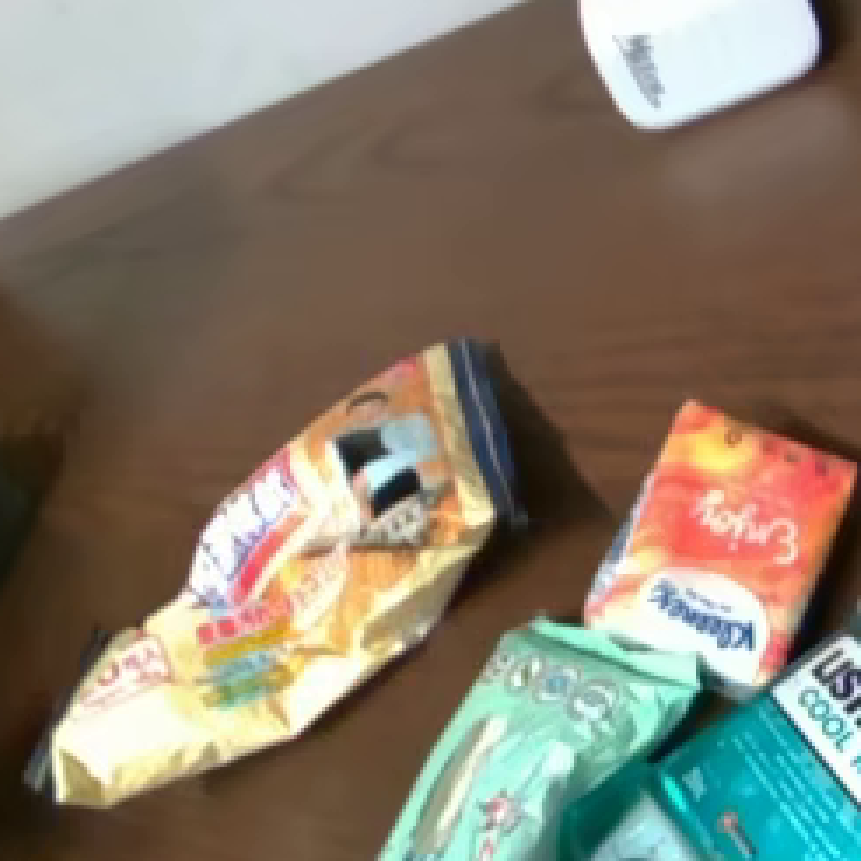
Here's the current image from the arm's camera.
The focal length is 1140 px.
Q1. Using the snack bag located at (341,540) as the baseline, is the blue Listerine bottle closer to the camera or farther from it?
A1. closer

Q2. Moving the blue Listerine bottle toward the snack bag located at (341,540): is that a move to the left or to the right in this view?
A2. left

Q3. To put the snack bag located at (341,540) at the packet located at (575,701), which way in the frame must it move? Answer with up or down.
A3. down

Q4. The packet is the target. Which way does the snack bag located at (341,540) have to move in the image to reach it, right or left?
A4. right

Q5. Compared with the snack bag located at (341,540), is the blue Listerine bottle down or up in the picture?
A5. down

